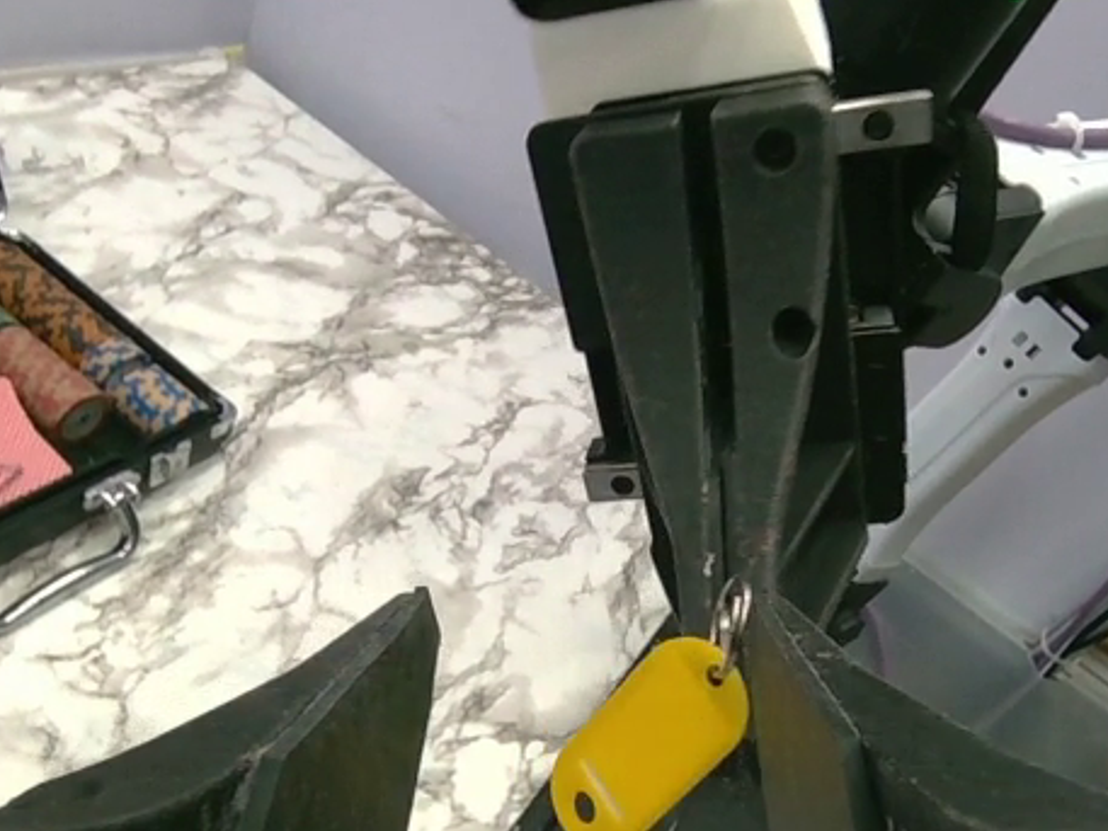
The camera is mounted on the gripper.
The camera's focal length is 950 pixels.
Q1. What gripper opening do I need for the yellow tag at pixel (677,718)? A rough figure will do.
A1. 21 millimetres.

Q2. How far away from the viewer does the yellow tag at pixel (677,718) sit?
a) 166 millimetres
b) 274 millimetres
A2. a) 166 millimetres

